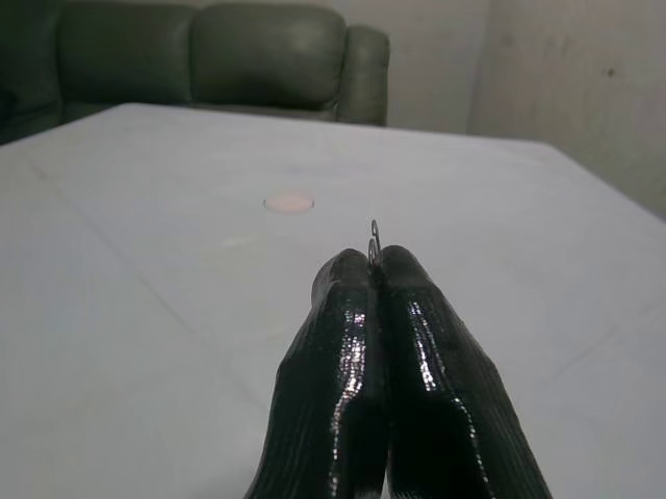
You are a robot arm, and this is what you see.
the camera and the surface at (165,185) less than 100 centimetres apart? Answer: Yes
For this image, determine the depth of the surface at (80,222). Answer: 35 centimetres
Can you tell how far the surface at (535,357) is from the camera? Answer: 23 centimetres
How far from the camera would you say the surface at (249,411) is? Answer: 19 centimetres
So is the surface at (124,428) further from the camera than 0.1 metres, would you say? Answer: Yes
